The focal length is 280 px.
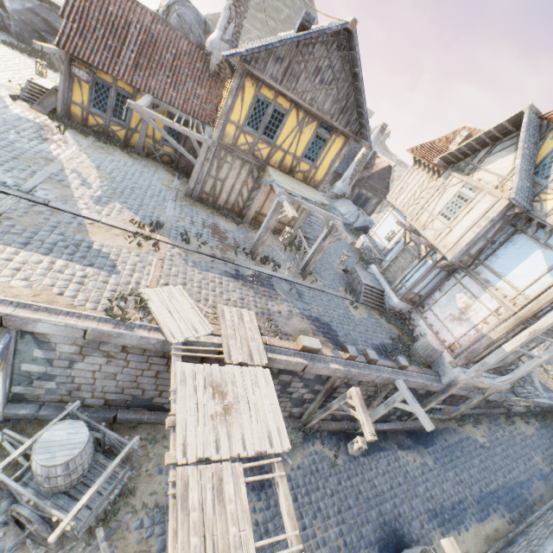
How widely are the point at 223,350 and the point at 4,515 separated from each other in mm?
5430

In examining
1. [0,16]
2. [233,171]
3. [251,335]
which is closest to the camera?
[251,335]

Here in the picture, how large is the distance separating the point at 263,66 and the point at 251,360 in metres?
10.7

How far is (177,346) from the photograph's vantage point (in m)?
6.64

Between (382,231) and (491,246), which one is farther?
(382,231)

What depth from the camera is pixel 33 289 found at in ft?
20.4

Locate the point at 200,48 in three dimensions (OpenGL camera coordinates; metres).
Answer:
(-3.84, 11.43, -13.88)

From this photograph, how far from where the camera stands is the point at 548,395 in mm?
16766

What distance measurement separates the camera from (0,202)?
7590 millimetres

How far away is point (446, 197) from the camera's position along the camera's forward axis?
13.4 meters

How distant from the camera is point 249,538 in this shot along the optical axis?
450 centimetres

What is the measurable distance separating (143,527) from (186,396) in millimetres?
3783

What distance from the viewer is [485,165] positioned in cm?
1230

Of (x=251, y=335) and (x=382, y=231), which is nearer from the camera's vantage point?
(x=251, y=335)

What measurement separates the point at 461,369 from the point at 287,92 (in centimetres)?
1347

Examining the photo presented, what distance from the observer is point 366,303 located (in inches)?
551

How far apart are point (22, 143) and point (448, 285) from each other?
18433mm

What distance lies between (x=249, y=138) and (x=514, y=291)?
12486 millimetres

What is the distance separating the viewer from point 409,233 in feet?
47.4

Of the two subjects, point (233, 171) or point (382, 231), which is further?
point (382, 231)

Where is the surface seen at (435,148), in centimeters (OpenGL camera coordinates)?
(981, 794, -1711)

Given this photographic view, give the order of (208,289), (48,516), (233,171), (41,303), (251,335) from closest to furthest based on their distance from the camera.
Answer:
(48,516) < (41,303) < (251,335) < (208,289) < (233,171)

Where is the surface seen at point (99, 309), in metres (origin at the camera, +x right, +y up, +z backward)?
(-4.23, -0.80, -6.62)
